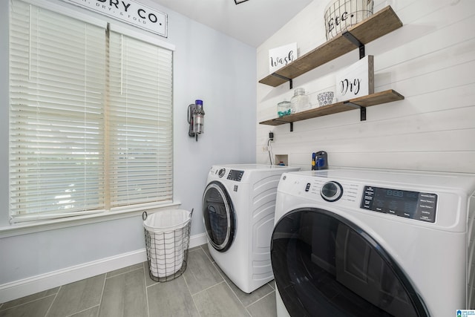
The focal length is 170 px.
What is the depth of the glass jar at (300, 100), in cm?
164.6
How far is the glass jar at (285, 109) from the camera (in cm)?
175.4
